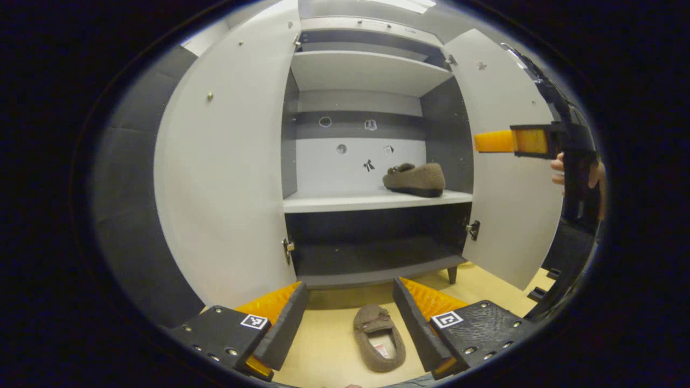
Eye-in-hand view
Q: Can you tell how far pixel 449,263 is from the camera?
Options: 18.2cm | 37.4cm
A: 37.4cm
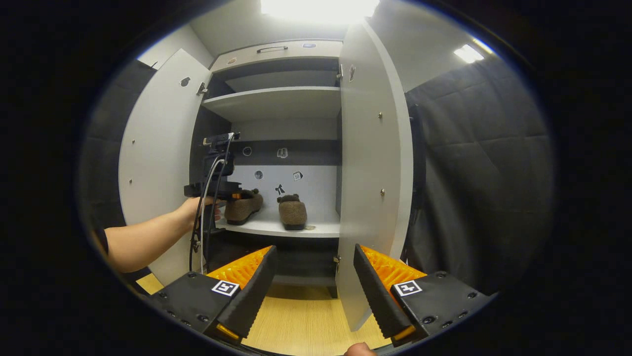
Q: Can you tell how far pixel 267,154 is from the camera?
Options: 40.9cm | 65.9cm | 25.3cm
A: 65.9cm
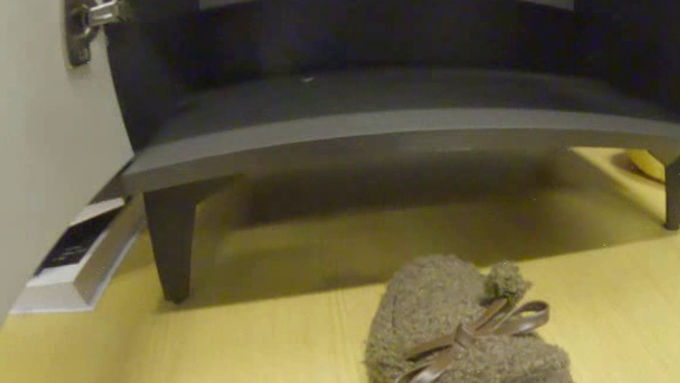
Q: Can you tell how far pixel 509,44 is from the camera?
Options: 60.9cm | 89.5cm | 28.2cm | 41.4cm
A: 41.4cm
